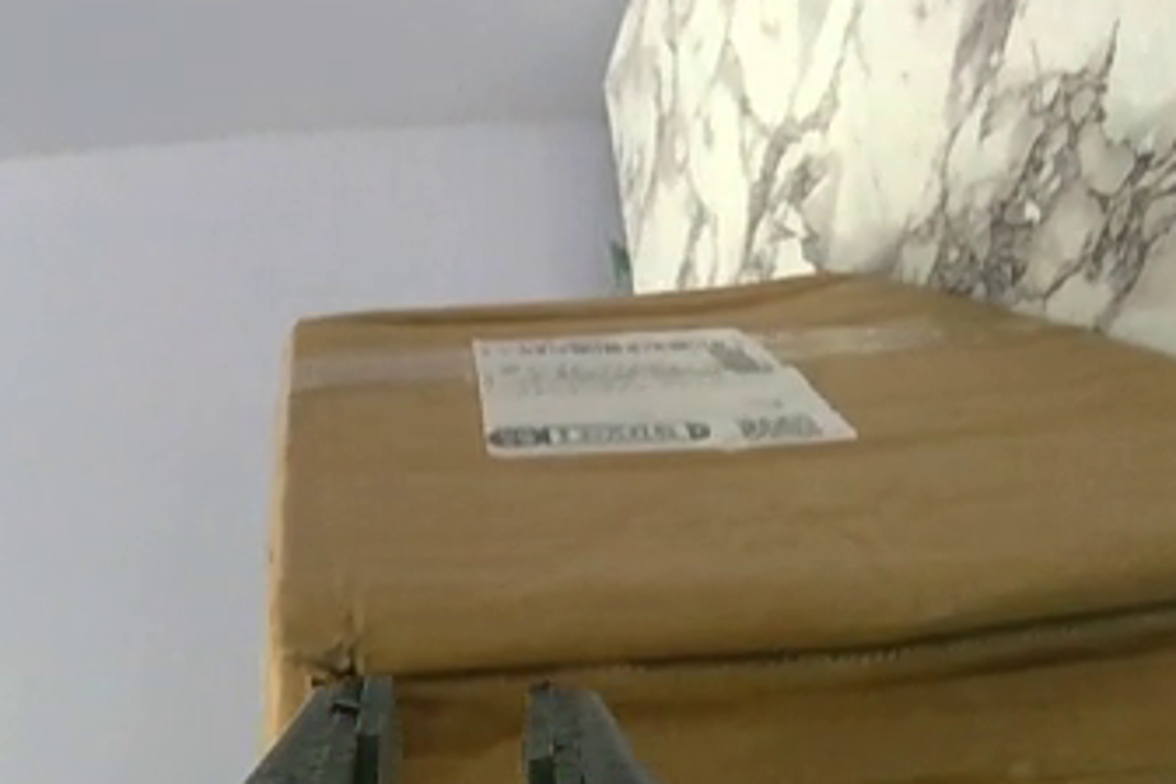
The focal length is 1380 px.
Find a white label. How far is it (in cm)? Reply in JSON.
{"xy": [628, 393], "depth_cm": 33.8}
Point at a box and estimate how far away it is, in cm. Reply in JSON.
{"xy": [1030, 638], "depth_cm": 22.5}
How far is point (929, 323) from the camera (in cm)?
38.8
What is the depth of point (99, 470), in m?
0.854
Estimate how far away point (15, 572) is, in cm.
83.6
